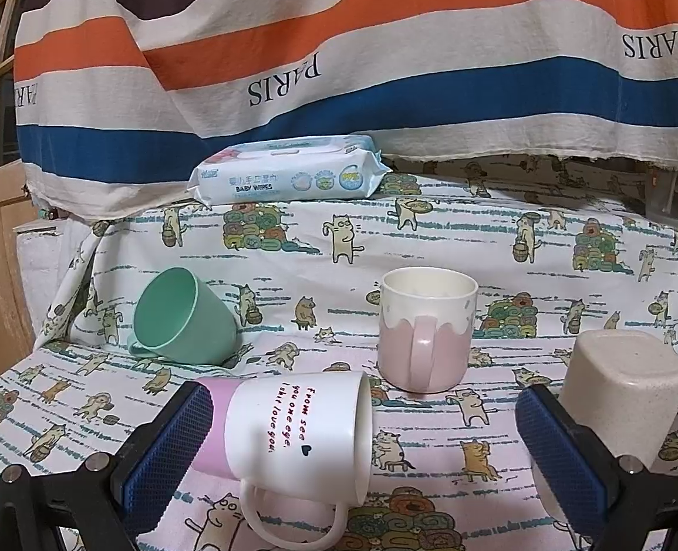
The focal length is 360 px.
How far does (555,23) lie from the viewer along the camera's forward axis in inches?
10.31

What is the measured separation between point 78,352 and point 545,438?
458 mm

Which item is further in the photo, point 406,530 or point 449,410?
point 449,410

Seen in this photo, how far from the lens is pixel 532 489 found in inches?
6.96

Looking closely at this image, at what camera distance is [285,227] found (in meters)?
0.373

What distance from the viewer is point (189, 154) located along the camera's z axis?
41.3cm

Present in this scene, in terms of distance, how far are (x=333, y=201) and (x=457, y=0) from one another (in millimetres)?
282

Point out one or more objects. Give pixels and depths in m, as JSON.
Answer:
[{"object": "mug", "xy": [293, 435], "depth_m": 0.161}]

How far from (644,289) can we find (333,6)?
546 mm

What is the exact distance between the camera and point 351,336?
0.388 meters

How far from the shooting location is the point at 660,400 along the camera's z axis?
0.113 m

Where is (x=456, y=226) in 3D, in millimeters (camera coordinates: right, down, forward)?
(120, -51, 356)

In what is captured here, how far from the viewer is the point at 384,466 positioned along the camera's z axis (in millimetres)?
215

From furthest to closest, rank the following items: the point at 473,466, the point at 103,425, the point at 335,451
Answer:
the point at 103,425
the point at 473,466
the point at 335,451

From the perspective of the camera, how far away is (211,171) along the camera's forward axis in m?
0.359

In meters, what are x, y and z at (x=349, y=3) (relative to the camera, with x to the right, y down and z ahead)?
(0.007, -0.333, 0.350)

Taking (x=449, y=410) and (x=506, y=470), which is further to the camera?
(x=449, y=410)

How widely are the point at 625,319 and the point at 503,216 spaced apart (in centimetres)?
23.7
